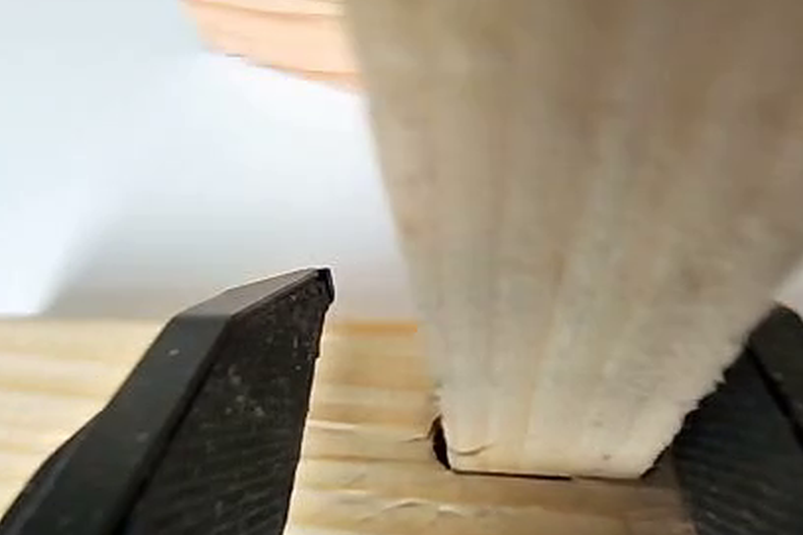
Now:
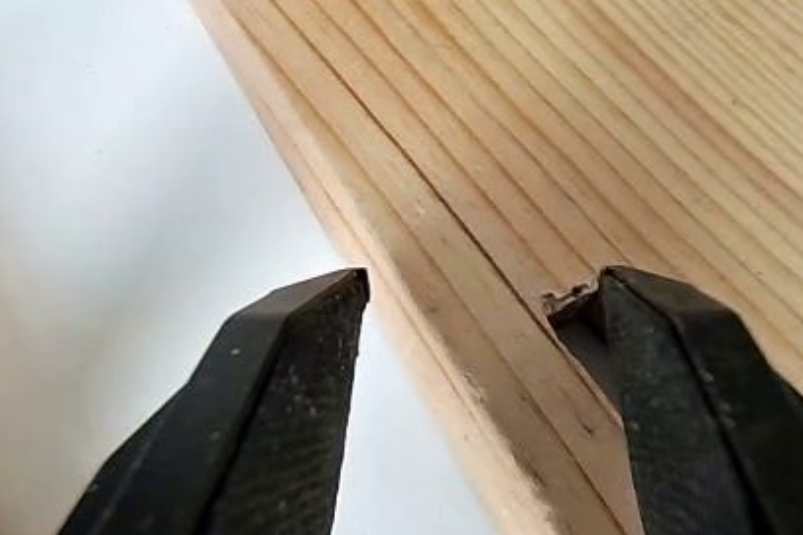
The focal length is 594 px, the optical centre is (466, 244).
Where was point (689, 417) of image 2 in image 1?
on the gripper
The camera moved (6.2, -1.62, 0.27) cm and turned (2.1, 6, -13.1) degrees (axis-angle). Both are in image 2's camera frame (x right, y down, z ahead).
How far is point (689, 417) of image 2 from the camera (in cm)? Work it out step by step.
Same point in image 1: it moves with the camera, so can't triangulate
Depth ~ 6.5 cm
